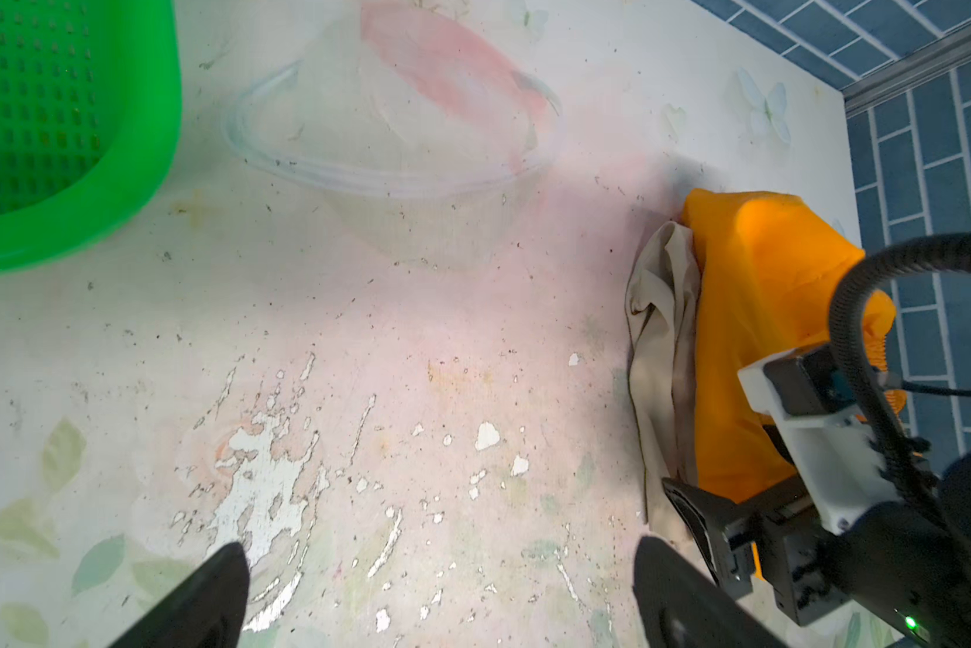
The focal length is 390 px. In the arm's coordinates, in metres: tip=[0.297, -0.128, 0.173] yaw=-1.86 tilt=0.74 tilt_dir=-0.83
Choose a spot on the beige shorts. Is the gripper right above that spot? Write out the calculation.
Beige shorts: at (661, 335)
Going straight down, the gripper lands at: (321, 456)
Gap right in the picture ≈ 0.284 m
Gap up in the picture ≈ 0.080 m
Picture right, in the arm's axes = (cos(yaw), sin(yaw)) = (cos(-1.86), sin(-1.86)) = (-0.285, -0.958)
Picture up, in the arm's axes = (-sin(yaw), cos(yaw)) = (0.958, -0.285)
Move = gap right · picture right + gap up · picture up = 0.284 · (-0.285, -0.958) + 0.080 · (0.958, -0.285) = (-0.004, -0.295) m
Goal = tip + move = (0.297, -0.128) + (-0.004, -0.295) = (0.293, -0.423) m
Distance to move = √((-0.004)² + (-0.295)²) = 0.295 m
Lined up (within 0.02 m)? 0.295 ≥ 0.02, so no
